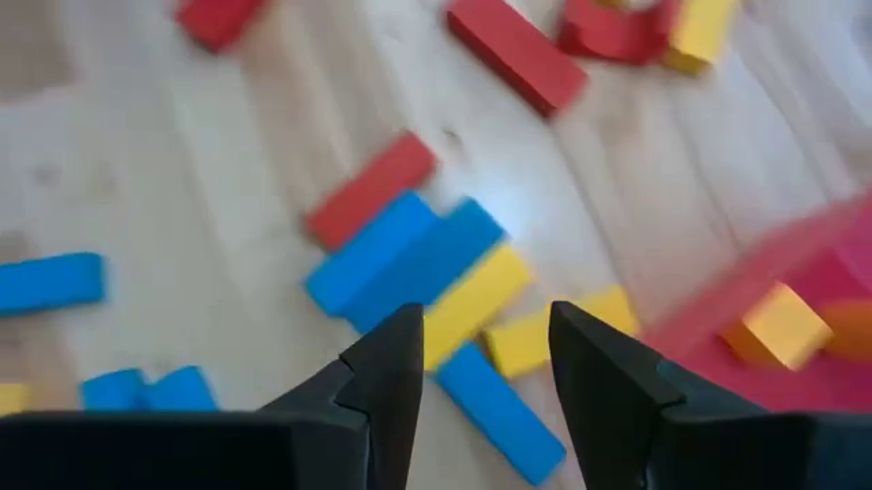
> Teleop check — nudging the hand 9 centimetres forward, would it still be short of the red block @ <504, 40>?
yes
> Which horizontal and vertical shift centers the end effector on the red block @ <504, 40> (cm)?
2.4 centimetres right and 7.8 centimetres up, roughly.
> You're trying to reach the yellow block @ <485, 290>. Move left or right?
Right.
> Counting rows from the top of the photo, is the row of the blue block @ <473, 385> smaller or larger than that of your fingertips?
The row number is larger for the blue block @ <473, 385>.
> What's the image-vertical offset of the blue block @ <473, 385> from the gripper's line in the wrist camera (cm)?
Around 8.8 centimetres down, I think.
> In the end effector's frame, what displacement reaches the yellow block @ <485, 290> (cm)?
The gripper should go 1.2 centimetres right, 4.5 centimetres down and 11.2 centimetres forward.
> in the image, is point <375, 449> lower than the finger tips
Yes.
